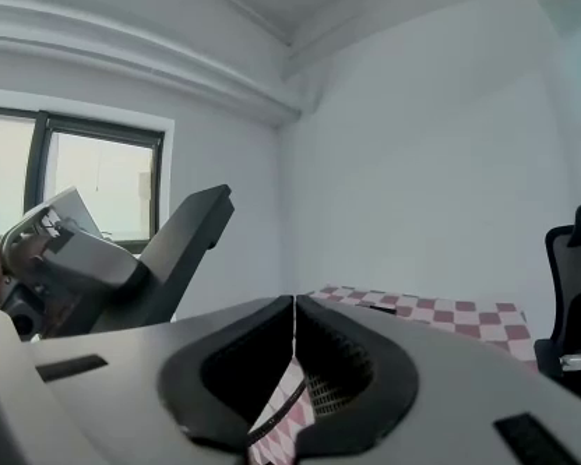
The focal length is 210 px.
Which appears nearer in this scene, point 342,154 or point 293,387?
point 293,387

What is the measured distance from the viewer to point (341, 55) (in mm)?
1403

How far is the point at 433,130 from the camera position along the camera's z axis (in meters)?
1.060

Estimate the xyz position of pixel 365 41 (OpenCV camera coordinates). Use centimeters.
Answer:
(62.4, -153.9, 123.4)

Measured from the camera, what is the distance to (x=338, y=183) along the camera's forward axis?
5.218ft

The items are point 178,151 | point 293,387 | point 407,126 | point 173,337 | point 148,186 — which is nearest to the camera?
point 173,337

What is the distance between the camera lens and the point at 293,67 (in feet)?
5.930

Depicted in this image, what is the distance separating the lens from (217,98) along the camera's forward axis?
139.2 centimetres

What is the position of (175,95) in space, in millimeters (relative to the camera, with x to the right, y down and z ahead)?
(-880, -986, 1252)

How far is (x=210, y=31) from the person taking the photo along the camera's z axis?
4.370ft

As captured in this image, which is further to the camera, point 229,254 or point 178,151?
point 229,254

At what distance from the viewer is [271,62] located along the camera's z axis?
183.4cm

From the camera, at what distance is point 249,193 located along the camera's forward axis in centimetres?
180.1

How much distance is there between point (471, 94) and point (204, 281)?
220.0 cm

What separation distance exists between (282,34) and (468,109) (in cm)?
224.8

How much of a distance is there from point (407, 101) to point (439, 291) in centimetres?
125.8

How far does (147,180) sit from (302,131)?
1407 millimetres

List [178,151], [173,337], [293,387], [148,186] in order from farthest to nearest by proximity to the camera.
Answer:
[148,186] → [178,151] → [293,387] → [173,337]

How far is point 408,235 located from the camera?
1272 mm

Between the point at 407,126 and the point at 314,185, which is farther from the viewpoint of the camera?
the point at 314,185

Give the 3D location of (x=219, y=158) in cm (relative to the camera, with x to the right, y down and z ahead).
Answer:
(-57.4, -58.1, 157.9)

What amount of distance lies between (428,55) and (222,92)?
153.7cm

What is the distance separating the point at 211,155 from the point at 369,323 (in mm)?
1703
